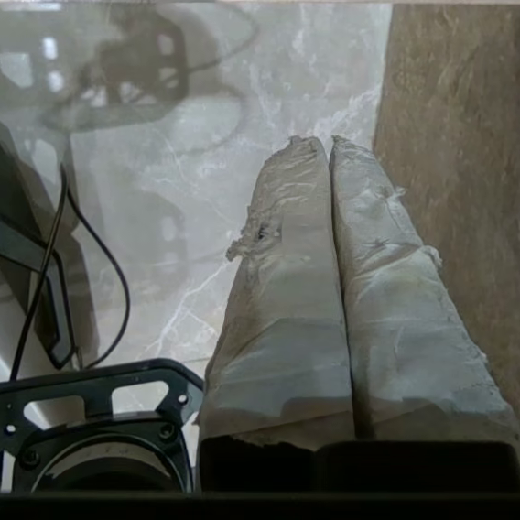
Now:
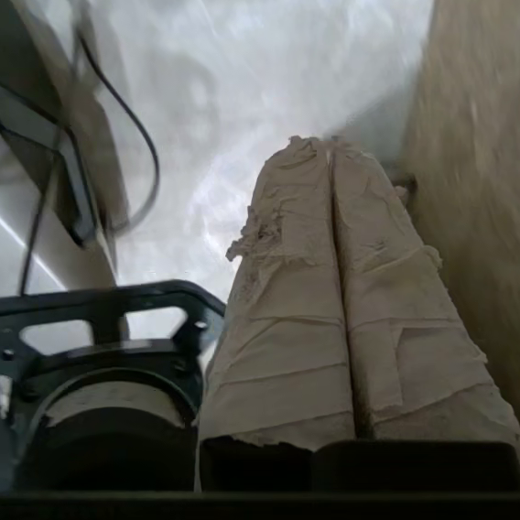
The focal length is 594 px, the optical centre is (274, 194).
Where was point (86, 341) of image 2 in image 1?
[79, 415]
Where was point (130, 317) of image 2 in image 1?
[118, 392]
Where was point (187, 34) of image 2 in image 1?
[157, 175]
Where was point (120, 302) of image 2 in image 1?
[109, 378]
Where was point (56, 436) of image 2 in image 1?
[59, 481]
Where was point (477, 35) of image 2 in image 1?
[409, 168]
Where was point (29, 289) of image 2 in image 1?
hidden
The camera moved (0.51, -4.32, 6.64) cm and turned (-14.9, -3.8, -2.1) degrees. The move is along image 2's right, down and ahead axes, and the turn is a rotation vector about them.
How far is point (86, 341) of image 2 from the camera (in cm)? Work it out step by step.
Same point in image 1: (79, 415)
Lens distortion: small
Corrected for the turn = (79, 415) rotated by (14.9, 3.8, 2.1) degrees = (127, 243)
Disparity in y = 243 - 341 = -98 px
Pixels from centre = 243 - 194 = 49 px
Depth = (focal length * move down - pixels from centre * move ahead) / disparity = (594 * (-4.32) - 49 * 6.64) / (-98) = (-2566.08 - 325.36) / (-98) = -2891.44 / (-98) = 29.5 cm
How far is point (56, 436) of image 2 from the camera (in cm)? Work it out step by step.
Same point in image 1: (59, 481)
Lens distortion: small
Corrected for the turn = (59, 481) rotated by (14.9, 3.8, 2.1) degrees = (111, 298)
Disparity in y = 298 - 436 = -138 px
Pixels from centre = 298 - 194 = 104 px
Depth = (focal length * move down - pixels from centre * move ahead) / disparity = (594 * (-4.32) - 104 * 6.64) / (-138) = (-2566.08 - 690.56) / (-138) = -3256.64 / (-138) = 23.6 cm
